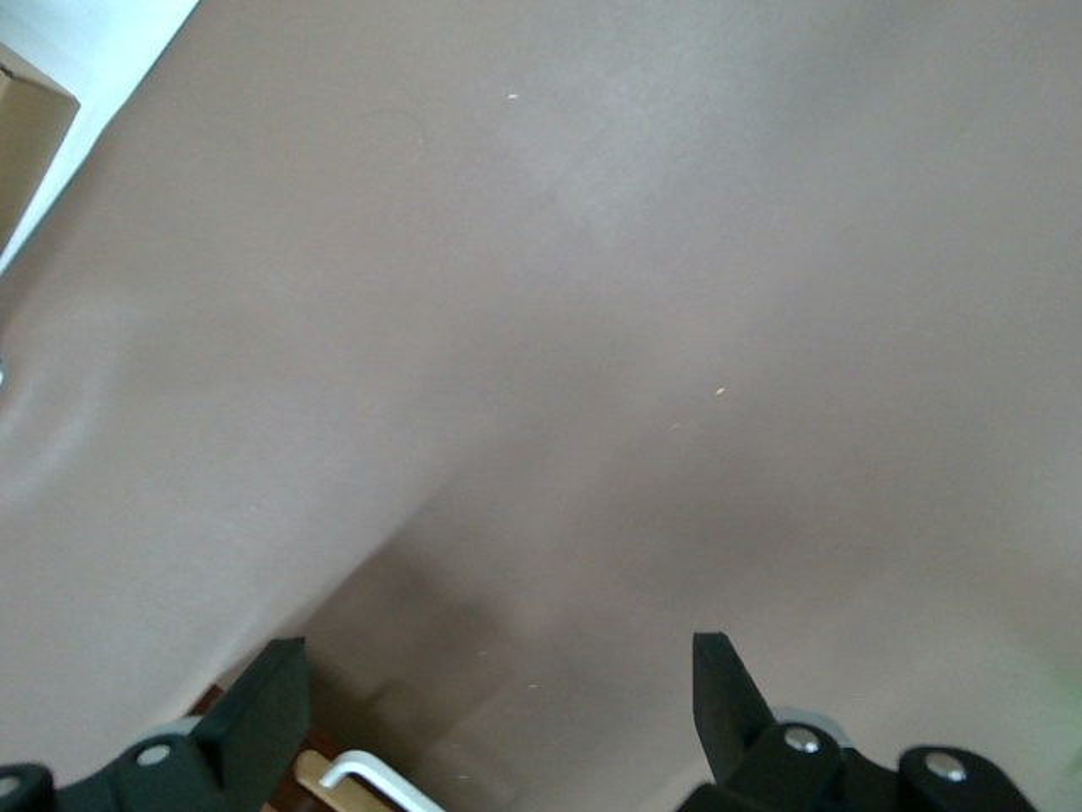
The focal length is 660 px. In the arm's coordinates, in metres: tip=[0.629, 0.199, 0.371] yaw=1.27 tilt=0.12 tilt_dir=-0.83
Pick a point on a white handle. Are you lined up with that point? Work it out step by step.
White handle: at (355, 762)
Where the gripper would land: (555, 380)
Offset right in the image ≈ -0.133 m
Offset up in the image ≈ -0.240 m
Image right, in the arm's axes = (cos(yaw), sin(yaw)) = (cos(1.27), sin(1.27)) = (0.296, 0.955)
Image up, in the arm's axes = (-sin(yaw), cos(yaw)) = (-0.955, 0.296)
Move = offset right * image right + offset up * image up = -0.133 * (0.296, 0.955) + (-0.240) * (-0.955, 0.296) = (0.190, -0.198) m
Target = tip + move = (0.629, 0.199) + (0.190, -0.198) = (0.819, 0.001) m
Distance to move = sqrt(0.190^2 + (-0.198)^2) = 0.274 m
Lined up (within 0.02 m)? 0.274 >= 0.02, so no
